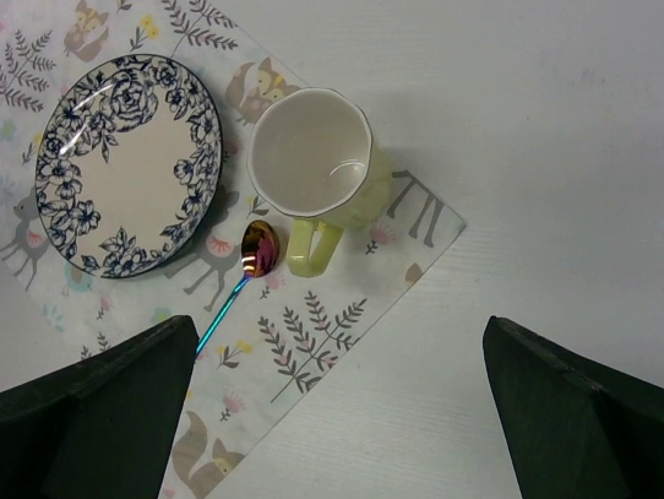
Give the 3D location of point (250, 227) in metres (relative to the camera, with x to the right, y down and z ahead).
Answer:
(-0.068, -0.018, 0.404)

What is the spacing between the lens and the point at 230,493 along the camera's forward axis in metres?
0.409

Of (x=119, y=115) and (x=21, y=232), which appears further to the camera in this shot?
(x=21, y=232)

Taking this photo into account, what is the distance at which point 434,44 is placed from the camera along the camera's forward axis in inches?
15.62

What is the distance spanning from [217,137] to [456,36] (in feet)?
0.717

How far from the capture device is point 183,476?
1.391 feet

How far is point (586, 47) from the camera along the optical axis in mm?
360

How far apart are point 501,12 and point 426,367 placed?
0.940 ft

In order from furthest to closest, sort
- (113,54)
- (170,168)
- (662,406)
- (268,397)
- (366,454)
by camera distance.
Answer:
(113,54), (170,168), (268,397), (366,454), (662,406)

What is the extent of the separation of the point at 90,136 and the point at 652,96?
497 mm

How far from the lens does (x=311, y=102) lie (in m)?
0.309

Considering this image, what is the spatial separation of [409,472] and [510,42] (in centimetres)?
34.4

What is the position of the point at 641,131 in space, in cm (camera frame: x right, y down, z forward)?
(22.2, -8.5, 34.2)

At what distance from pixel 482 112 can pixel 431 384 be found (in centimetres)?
21.6

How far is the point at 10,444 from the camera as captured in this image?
6.7 cm

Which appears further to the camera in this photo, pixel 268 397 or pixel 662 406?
pixel 268 397

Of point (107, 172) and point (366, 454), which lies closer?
point (366, 454)

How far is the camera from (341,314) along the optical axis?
1.298 feet

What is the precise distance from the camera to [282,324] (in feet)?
1.343

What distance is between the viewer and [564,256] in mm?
350

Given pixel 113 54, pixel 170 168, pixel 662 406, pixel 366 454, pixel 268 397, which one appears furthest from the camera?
pixel 113 54

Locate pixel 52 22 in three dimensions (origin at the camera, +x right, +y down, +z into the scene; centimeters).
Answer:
(-30.8, -24.9, 53.0)

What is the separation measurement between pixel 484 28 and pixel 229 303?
0.311 metres
